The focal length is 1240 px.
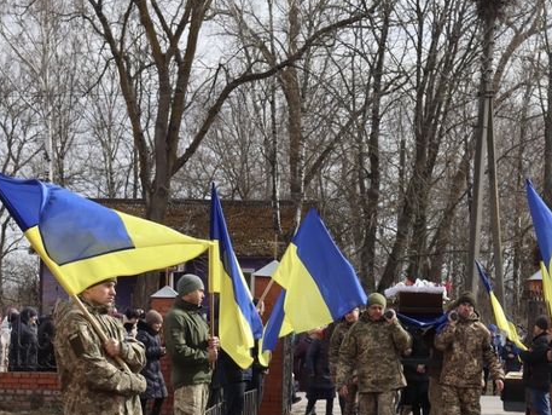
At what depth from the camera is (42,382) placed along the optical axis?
2127 centimetres

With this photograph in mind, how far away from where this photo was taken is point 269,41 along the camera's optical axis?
1392 inches

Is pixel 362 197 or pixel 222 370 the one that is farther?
pixel 362 197

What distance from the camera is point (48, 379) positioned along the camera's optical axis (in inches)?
836

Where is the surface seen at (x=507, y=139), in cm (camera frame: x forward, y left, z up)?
(4823, -912, 268)

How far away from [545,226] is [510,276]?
131 feet

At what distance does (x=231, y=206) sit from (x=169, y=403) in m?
20.8

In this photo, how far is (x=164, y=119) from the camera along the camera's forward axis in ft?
90.3

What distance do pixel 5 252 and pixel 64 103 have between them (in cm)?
1041

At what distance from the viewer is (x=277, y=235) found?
1305 inches

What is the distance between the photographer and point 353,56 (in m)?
36.3

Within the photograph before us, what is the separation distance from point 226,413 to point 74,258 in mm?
6294

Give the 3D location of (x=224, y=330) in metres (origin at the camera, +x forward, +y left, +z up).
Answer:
(11.75, 0.49, -1.17)

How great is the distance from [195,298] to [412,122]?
90.5 feet

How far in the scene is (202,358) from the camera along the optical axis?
37.5 ft

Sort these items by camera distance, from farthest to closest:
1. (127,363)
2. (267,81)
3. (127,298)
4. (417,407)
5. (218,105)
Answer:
(127,298)
(267,81)
(218,105)
(417,407)
(127,363)

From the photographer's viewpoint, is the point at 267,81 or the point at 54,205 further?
the point at 267,81

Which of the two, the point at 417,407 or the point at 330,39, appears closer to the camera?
the point at 417,407

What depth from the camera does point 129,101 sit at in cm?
2871

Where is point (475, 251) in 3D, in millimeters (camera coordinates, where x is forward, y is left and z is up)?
(26335, -4282, -930)

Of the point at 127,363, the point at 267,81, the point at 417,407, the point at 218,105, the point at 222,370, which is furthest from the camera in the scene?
the point at 267,81

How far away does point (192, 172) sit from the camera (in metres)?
45.5

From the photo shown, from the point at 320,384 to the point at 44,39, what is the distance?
82.1 feet
